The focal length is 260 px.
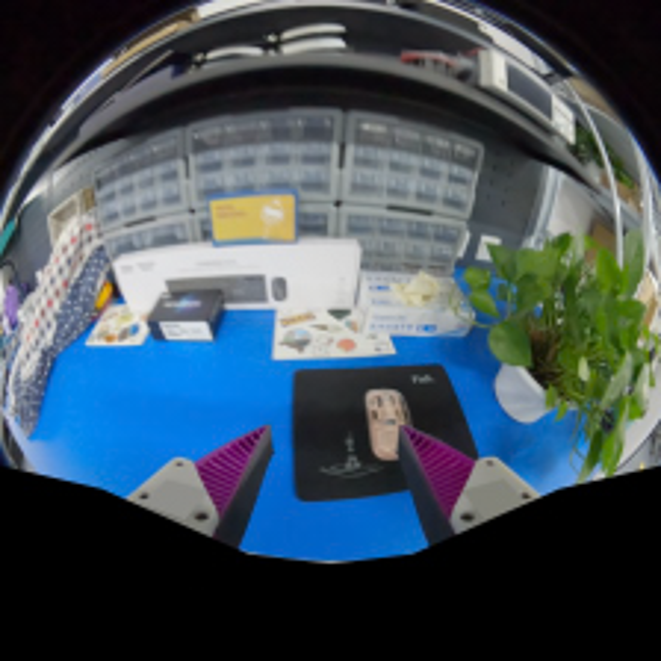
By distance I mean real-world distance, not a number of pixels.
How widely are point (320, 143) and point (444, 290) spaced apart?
0.370m

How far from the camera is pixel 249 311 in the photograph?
1.677 ft

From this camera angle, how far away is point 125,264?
0.405m

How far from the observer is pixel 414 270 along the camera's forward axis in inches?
21.93

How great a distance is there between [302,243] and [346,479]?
376 mm

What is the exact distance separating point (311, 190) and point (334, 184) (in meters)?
0.044

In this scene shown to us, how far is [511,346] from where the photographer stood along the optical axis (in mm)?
270

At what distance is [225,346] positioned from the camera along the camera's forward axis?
1.428 ft

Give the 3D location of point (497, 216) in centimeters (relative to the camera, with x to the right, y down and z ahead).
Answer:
(50.7, -34.4, 61.0)

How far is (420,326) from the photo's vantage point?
1.521ft

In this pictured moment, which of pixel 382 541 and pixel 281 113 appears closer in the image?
pixel 382 541

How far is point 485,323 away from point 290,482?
20.51 inches

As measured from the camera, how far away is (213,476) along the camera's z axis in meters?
0.091

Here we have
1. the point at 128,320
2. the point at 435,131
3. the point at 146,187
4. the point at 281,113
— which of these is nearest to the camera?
the point at 281,113

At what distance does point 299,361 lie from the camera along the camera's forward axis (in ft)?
1.383

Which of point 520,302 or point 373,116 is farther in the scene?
point 373,116

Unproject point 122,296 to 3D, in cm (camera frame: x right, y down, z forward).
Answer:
(-58.0, -9.2, 53.3)

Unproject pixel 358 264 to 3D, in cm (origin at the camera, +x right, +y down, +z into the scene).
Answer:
(5.0, -11.9, 46.0)

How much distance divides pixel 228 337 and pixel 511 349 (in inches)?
18.07

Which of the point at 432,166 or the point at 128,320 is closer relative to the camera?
the point at 432,166

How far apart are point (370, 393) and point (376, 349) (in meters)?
0.108

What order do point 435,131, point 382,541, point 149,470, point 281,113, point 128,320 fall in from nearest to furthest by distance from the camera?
point 382,541, point 149,470, point 281,113, point 435,131, point 128,320

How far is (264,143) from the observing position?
0.351 m
